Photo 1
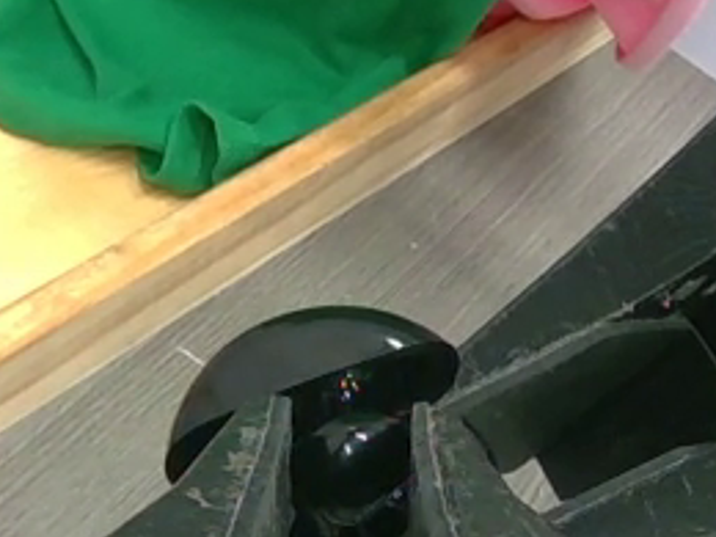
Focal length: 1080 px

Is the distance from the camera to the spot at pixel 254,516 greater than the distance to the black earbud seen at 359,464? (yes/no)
no
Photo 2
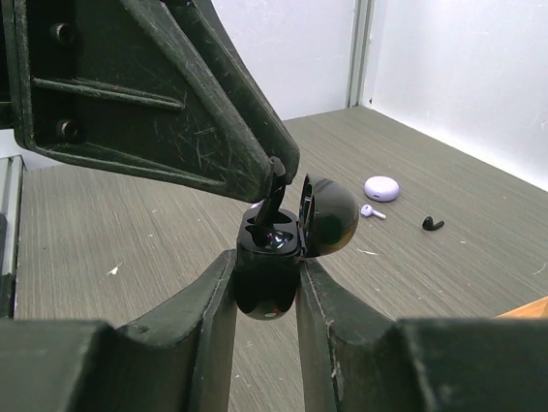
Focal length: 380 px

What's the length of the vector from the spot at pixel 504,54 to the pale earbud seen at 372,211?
roughly 13.9 in
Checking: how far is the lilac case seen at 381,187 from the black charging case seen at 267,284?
roughly 17.8 in
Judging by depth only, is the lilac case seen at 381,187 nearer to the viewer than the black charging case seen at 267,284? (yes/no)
no
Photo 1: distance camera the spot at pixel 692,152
roughly 7.2 in
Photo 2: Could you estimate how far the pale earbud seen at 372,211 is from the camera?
roughly 20.0 in
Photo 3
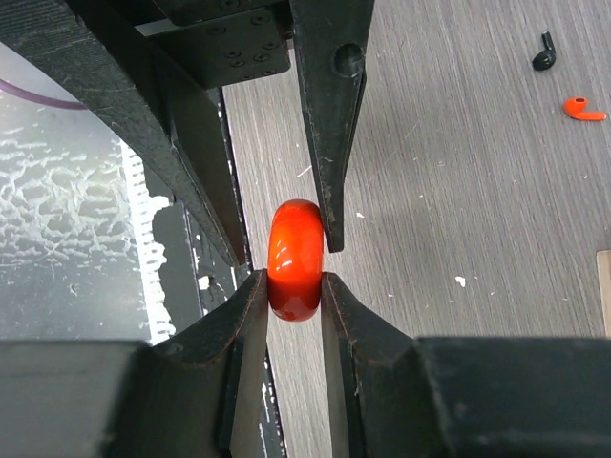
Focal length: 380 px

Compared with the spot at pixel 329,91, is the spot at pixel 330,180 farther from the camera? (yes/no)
yes
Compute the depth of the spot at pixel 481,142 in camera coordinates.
roughly 12.8 in
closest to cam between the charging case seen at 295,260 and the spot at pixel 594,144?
the charging case seen at 295,260
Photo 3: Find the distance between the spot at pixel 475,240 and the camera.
roughly 12.8 in
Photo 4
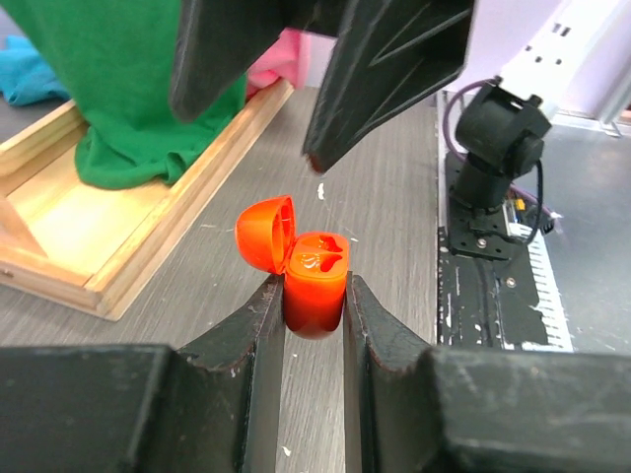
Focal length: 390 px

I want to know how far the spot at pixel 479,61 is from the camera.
roughly 26.3 in
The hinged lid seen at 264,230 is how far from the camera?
roughly 4.7 in
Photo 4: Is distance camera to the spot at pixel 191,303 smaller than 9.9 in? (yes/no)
no
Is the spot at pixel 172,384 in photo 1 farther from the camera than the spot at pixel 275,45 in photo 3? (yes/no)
yes
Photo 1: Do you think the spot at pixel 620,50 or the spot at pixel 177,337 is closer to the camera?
the spot at pixel 177,337
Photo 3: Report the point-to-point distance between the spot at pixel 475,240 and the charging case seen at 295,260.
roughly 9.8 in
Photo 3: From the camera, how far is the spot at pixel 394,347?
roughly 2.9 in
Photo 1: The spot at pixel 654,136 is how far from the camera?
roughly 23.3 in
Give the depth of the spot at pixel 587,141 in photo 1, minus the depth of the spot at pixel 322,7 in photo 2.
-8.2 in
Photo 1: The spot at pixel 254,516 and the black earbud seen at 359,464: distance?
roughly 2.2 in
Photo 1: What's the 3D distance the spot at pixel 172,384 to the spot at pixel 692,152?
roughly 10.6 in
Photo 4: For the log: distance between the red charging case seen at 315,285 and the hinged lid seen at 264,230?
roughly 0.9 in
